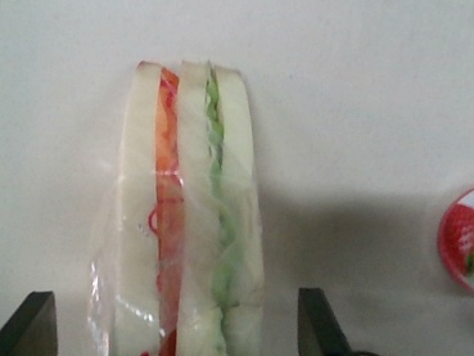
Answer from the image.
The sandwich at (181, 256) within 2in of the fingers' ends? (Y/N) Y.
